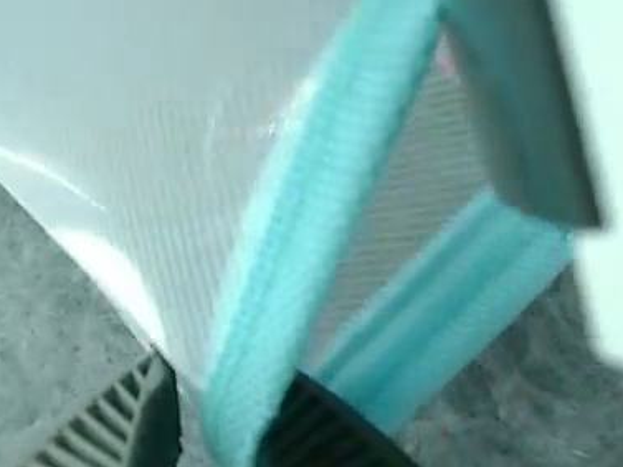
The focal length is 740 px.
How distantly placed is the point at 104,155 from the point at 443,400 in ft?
0.308

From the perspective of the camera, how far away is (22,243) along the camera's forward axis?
0.589 ft

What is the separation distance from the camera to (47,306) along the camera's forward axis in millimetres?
178

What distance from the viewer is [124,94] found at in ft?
0.512

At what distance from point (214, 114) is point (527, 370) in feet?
0.302

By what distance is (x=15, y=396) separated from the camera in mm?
176

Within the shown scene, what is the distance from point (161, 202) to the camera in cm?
14.9

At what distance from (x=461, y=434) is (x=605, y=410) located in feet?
0.108

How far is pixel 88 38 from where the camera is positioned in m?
0.160

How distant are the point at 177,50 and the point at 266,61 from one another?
19mm

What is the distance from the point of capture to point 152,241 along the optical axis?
147 millimetres

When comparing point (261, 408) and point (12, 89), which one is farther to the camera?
point (12, 89)

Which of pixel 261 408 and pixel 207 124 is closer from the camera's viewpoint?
pixel 261 408

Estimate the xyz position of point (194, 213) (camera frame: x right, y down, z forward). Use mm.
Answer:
(-23, -4, 148)

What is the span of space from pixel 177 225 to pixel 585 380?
100 millimetres

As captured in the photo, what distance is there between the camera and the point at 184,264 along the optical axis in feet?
0.477

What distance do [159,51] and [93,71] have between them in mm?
15

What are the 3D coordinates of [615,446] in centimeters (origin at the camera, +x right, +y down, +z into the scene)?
(6.9, 4.8, 17.1)

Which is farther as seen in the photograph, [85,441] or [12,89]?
[12,89]

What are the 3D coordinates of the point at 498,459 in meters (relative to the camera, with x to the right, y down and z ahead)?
(0.043, 0.052, 0.172)

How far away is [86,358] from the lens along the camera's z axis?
6.94 inches
